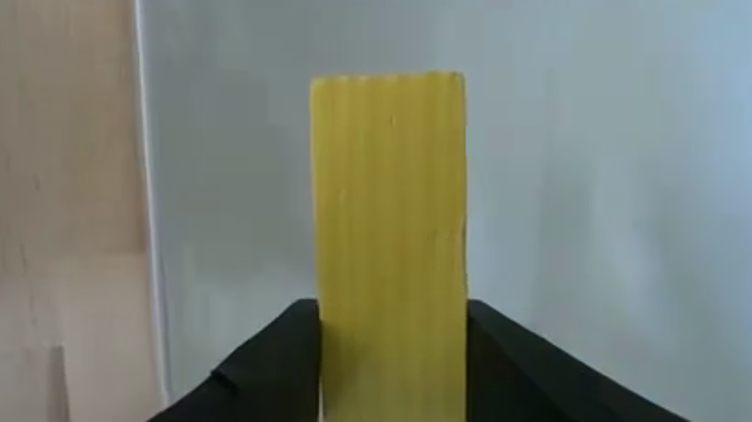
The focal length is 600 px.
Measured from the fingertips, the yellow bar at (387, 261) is 0.8 in away.
